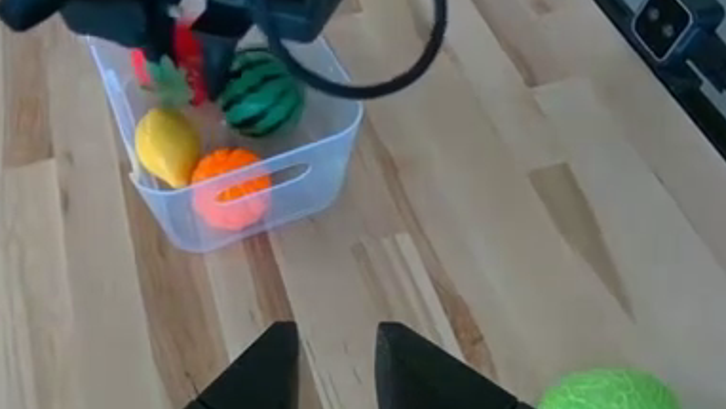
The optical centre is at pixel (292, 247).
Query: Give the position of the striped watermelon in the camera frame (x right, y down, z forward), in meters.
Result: (-0.019, -0.102, 0.406)
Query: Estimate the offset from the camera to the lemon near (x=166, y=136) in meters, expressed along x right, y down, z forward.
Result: (-0.080, -0.071, 0.391)
